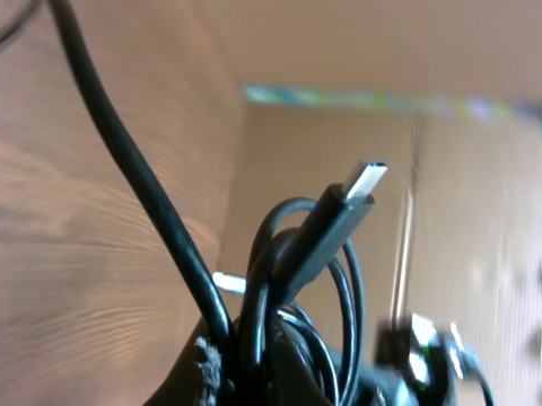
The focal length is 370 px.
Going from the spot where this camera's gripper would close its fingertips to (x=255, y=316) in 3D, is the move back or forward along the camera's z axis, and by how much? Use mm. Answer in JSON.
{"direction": "back", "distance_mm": 17}

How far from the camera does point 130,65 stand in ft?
1.61

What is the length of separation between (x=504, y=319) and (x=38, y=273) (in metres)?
0.85

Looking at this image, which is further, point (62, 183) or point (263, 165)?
point (263, 165)

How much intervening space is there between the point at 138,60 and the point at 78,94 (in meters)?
0.13

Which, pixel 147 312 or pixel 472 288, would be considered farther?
pixel 472 288

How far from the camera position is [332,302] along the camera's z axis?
0.85 metres

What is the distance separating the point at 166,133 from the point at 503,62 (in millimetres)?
628

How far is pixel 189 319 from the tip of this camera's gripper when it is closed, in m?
0.76

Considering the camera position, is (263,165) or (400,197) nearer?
(400,197)

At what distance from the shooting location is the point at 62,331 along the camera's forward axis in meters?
0.43

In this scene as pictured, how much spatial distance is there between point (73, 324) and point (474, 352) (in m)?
0.77

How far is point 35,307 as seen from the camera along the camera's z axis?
0.38 m

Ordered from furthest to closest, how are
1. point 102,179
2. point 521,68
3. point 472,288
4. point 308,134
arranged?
point 308,134, point 472,288, point 521,68, point 102,179

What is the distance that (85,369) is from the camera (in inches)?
18.70

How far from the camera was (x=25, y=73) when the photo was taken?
0.34m

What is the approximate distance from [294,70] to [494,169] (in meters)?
0.50

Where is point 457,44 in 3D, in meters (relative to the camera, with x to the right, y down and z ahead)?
(0.330, -0.282, 0.668)

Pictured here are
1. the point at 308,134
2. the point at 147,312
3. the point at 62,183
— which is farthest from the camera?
the point at 308,134

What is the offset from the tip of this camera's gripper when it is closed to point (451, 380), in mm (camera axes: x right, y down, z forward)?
(132, 91, 168)

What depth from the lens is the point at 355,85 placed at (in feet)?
2.84

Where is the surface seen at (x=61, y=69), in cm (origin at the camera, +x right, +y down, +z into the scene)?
(-22.6, -14.4, 37.9)

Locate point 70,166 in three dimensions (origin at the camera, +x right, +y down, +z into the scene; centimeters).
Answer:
(-23.2, -4.2, 40.9)

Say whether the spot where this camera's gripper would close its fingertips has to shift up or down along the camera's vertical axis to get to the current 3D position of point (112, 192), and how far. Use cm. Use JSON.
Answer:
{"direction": "up", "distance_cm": 4.9}

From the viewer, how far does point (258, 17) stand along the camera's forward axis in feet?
2.21

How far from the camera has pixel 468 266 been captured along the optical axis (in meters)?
0.82

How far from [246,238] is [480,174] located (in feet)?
1.83
